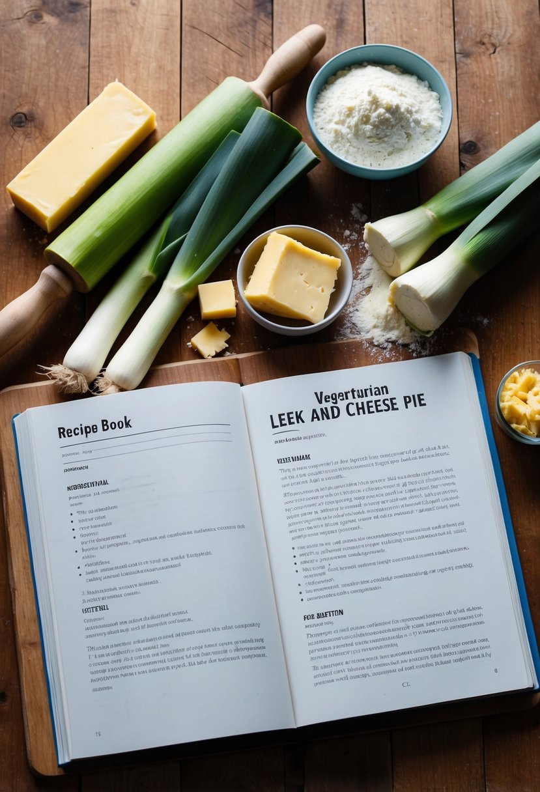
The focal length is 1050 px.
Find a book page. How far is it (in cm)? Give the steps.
Pixel: (154, 569)
Edges: (126, 395), (180, 740)
Apparent size = sqrt((180 - 126)^2 + (740 - 395)^2) = 349 px
Physical size: about 24.9 cm
Depth = focal length * physical size / apparent size = 1050 * 24.9 / 349 = 74.9 cm
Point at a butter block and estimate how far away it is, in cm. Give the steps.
Pixel: (83, 156)
Edges: (25, 213), (139, 99)
Apparent size = sqrt((139 - 25)^2 + (213 - 99)^2) = 161 px
Physical size: about 12.2 cm
Depth = focal length * physical size / apparent size = 1050 * 12.2 / 161 = 79.6 cm
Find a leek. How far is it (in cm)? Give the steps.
Pixel: (213, 234)
Edges: (109, 391), (287, 125)
Apparent size = sqrt((287 - 109)^2 + (391 - 125)^2) = 320 px
Physical size: about 23.9 cm
Depth = focal length * physical size / apparent size = 1050 * 23.9 / 320 = 78.4 cm
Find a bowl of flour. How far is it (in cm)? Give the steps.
Pixel: (378, 111)
Edges: (307, 107), (451, 113)
Apparent size = sqrt((451 - 307)^2 + (113 - 107)^2) = 144 px
Physical size: about 10.8 cm
Depth = focal length * physical size / apparent size = 1050 * 10.8 / 144 = 78.8 cm
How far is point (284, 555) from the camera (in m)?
0.756
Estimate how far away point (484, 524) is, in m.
0.767
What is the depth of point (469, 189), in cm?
78.8
